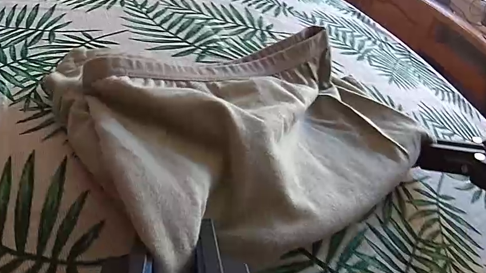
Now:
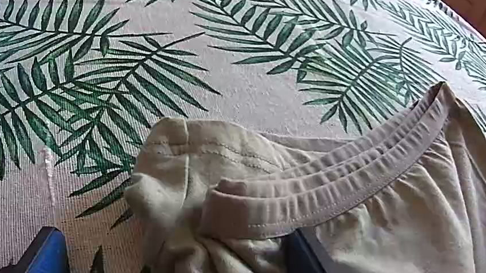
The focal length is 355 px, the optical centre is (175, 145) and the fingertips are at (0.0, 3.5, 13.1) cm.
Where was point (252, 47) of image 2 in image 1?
[164, 40]
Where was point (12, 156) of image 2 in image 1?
out of view
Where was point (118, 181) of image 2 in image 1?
[51, 115]
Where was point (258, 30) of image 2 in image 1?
[172, 29]
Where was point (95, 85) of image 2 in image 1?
[42, 61]
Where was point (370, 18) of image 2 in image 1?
[277, 22]
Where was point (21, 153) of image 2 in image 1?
out of view
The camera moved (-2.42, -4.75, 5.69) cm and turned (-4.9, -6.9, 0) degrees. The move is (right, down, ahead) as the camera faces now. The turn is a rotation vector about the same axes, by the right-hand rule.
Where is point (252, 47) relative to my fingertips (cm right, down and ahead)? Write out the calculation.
Same point in image 1: (164, 40)
Lens distortion: too large to triangulate
Estimated depth ≈ 20.8 cm
Right of the camera ≈ 4.7 cm
Down from the camera ≈ -6.0 cm
From the fingertips = (right, down, depth) − fingertips = (4.7, -6.0, 20.8) − (0.0, 3.5, 13.1) = (4.7, -9.5, 7.7) cm
Between the fingers? no
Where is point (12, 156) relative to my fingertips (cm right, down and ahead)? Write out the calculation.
Same point in image 1: out of view, so can't triangulate
Estimated depth ≈ 14.1 cm
Right of the camera ≈ -7.0 cm
Down from the camera ≈ 0.5 cm
From the fingertips = (right, down, depth) − fingertips = (-7.0, 0.5, 14.1) − (0.0, 3.5, 13.1) = (-7.0, -3.0, 1.0) cm
Between the fingers? no
